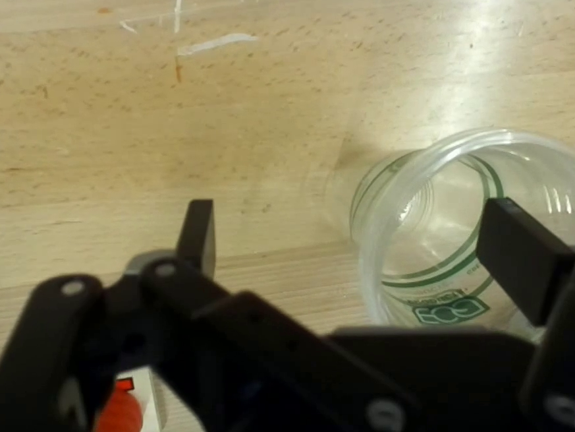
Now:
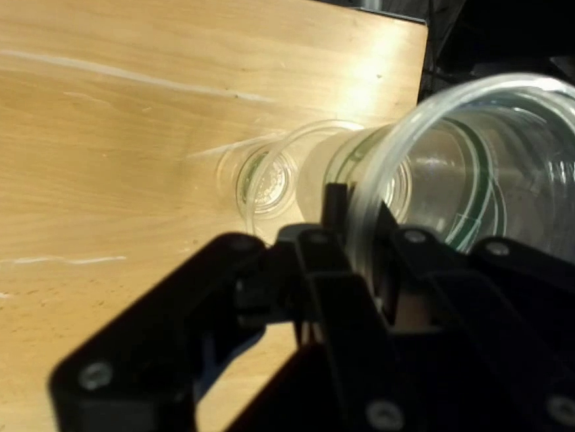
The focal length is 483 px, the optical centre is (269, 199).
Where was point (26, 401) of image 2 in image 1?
[288, 174]
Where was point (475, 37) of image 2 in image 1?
out of view
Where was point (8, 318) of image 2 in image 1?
[260, 67]
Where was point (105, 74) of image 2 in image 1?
out of view
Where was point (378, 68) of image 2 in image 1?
out of view
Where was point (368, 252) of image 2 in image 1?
moved
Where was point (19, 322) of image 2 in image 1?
[271, 72]
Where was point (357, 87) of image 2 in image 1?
out of view
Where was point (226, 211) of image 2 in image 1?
out of view
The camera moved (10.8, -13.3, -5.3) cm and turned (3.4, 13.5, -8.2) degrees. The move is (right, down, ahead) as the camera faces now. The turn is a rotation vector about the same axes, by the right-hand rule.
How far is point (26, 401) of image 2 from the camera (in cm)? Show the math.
In image 1: (288, 174)
Lens distortion: small
With the camera's turn undone = (288, 174) rotated by (-3.4, -13.5, 8.2) degrees = (175, 197)
Disparity in y = 197 − 401 = -204 px
Pixels from centre = 197 − 199 = -2 px
Depth = (focal length × move down − pixels from centre × move ahead) / disparity = (483 × (-13.3) − (-2) × (-5.3)) / (-204) = (-6423.9 − 10.6) / (-204) = -6434.5 / (-204) = 31.5 cm
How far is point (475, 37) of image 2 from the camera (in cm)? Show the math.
In image 1: out of view, so can't triangulate
Depth by eye ≈ 129.7 cm
